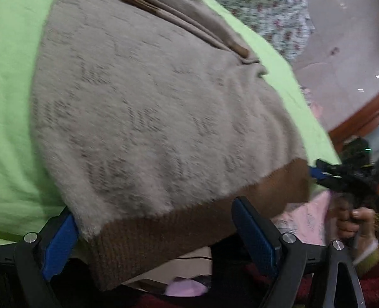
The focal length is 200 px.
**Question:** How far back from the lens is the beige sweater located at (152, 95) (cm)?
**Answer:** About 15.6 centimetres.

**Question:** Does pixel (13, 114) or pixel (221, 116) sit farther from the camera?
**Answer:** Pixel (221, 116).

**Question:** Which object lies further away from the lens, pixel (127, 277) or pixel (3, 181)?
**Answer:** Pixel (127, 277).

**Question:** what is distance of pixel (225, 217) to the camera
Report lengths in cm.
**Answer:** About 17.6 centimetres.

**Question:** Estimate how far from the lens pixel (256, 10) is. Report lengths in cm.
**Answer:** About 67.1 centimetres.

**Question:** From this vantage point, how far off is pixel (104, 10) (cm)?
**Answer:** About 16.5 centimetres.

